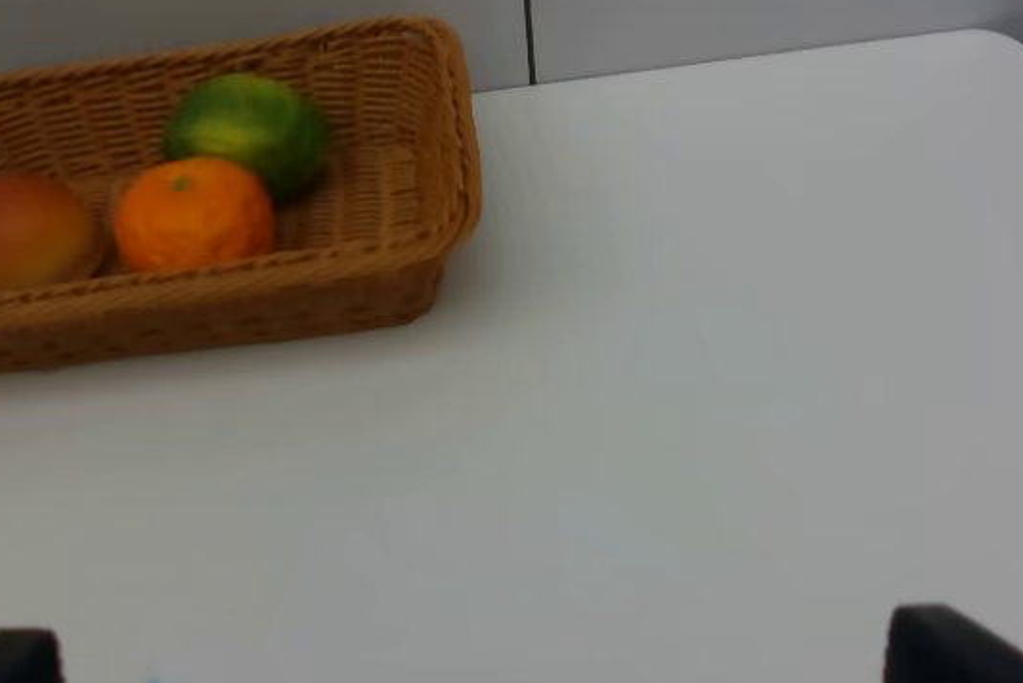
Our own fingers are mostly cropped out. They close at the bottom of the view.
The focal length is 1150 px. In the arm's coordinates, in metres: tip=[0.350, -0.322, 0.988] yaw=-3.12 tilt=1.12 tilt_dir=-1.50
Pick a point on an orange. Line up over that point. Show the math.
Orange: at (192, 213)
Where the gripper would land: below the picture
Gap right in the picture: about -0.133 m
Gap up in the picture: about 0.345 m
Picture right, in the arm's axes = (cos(yaw), sin(yaw)) = (cos(-3.12), sin(-3.12)) = (-1.000, -0.022)
Picture up, in the arm's axes = (-sin(yaw), cos(yaw)) = (0.022, -1.000)
Move = gap right * picture right + gap up * picture up = -0.133 * (-1.000, -0.022) + 0.345 * (0.022, -1.000) = (0.141, -0.342) m
Target = tip + move = (0.350, -0.322) + (0.141, -0.342) = (0.491, -0.664) m
Distance to move = sqrt(0.141^2 + (-0.342)^2) = 0.370 m
Lined up already (within 0.02 m)? 0.370 >= 0.02, so no
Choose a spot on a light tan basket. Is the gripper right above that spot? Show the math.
Light tan basket: at (356, 264)
Where the gripper would land: below the picture
Gap right in the picture: about -0.056 m
Gap up in the picture: about 0.293 m
Picture right, in the arm's axes = (cos(yaw), sin(yaw)) = (cos(-3.12), sin(-3.12)) = (-1.000, -0.022)
Picture up, in the arm's axes = (-sin(yaw), cos(yaw)) = (0.022, -1.000)
Move = gap right * picture right + gap up * picture up = -0.056 * (-1.000, -0.022) + 0.293 * (0.022, -1.000) = (0.062, -0.292) m
Target = tip + move = (0.350, -0.322) + (0.062, -0.292) = (0.412, -0.614) m
Distance to move = sqrt(0.062^2 + (-0.292)^2) = 0.299 m
Lined up (within 0.02 m)? 0.299 >= 0.02, so no
